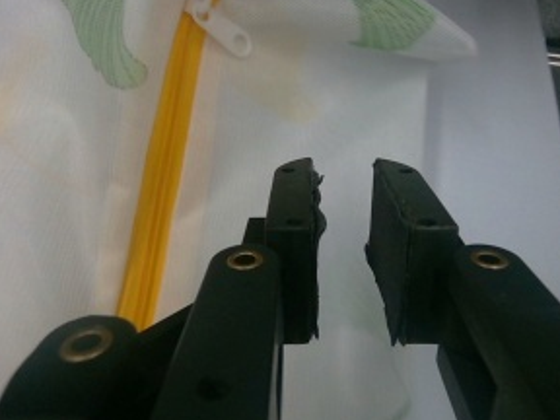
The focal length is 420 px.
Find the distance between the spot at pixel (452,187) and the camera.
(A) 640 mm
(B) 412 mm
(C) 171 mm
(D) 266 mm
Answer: (C)
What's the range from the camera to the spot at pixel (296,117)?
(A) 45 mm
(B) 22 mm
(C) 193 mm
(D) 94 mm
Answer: (C)
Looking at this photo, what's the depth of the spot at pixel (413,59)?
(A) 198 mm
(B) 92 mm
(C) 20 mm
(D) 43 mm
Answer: (A)
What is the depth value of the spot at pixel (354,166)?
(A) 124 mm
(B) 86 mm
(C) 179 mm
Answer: (C)
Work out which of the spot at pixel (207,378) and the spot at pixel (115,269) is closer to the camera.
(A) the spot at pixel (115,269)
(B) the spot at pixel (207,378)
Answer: (B)
